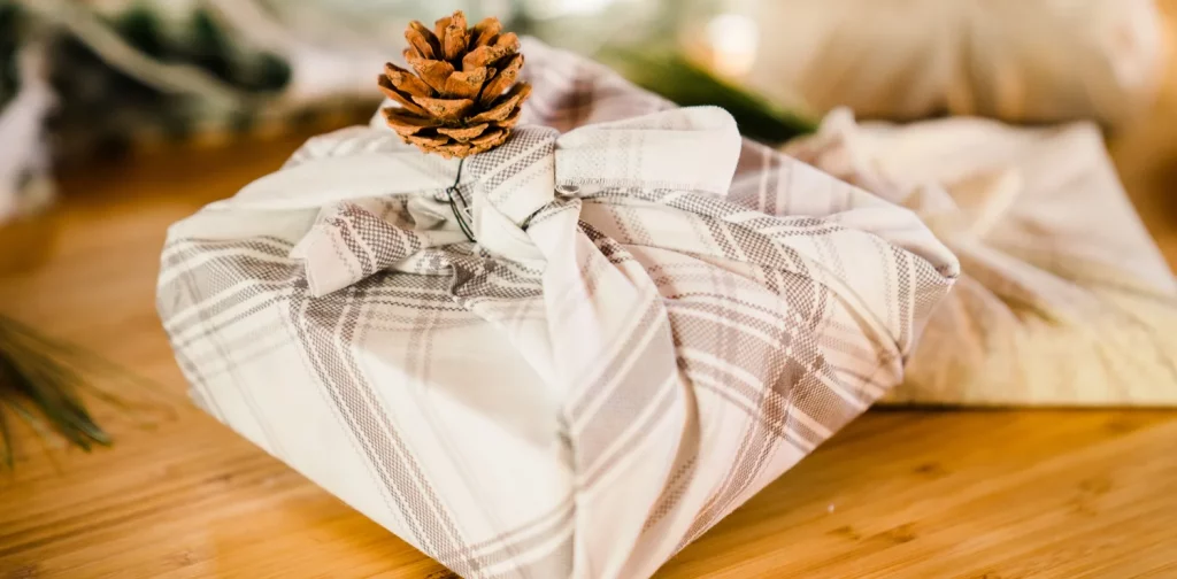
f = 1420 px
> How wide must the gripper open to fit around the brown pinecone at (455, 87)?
4.2 centimeters
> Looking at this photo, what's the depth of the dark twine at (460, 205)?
42.4 centimeters
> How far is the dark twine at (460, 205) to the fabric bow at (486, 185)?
2.0 centimeters
